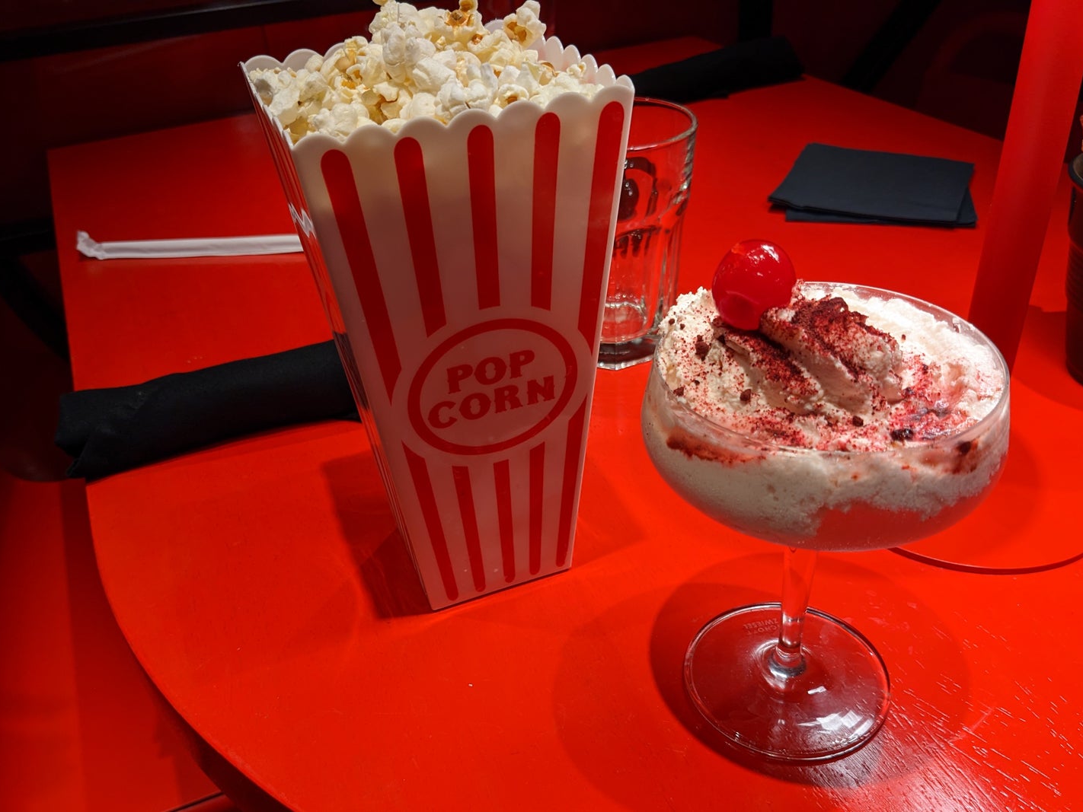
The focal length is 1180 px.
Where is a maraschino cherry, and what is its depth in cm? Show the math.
Position in the image: (752, 282)
Opposite edges: (723, 319), (778, 247)
Span in the image = √((778 − 723)² + (319 − 247)²) = 91 px
Actual span ≈ 2.7 cm
Distance = focal length × actual span / span in the image = 1180 × 2.7 / 91 = 35.0 cm
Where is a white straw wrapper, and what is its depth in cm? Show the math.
Position in the image: (188, 246)
Opposite edges: (76, 249), (298, 243)
Span in the image = √((298 − 76)² + (249 − 243)²) = 222 px
Actual span ≈ 12.1 cm
Distance = focal length × actual span / span in the image = 1180 × 12.1 / 222 = 64.3 cm
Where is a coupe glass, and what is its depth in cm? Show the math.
Position in the image: (811, 513)
Opposite edges: (749, 746), (899, 294)
Span in the image = √((899 − 749)² + (746 − 294)²) = 476 px
Actual span ≈ 13.8 cm
Distance = focal length × actual span / span in the image = 1180 × 13.8 / 476 = 34.2 cm
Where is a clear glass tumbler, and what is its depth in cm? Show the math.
Position in the image: (646, 229)
Opposite edges: (624, 365), (669, 103)
Span in the image = √((669 − 624)² + (365 − 103)²) = 266 px
Actual span ≈ 12.1 cm
Distance = focal length × actual span / span in the image = 1180 × 12.1 / 266 = 53.7 cm
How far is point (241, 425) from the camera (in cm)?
48.7
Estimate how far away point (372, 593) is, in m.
0.415
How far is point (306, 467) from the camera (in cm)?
47.6
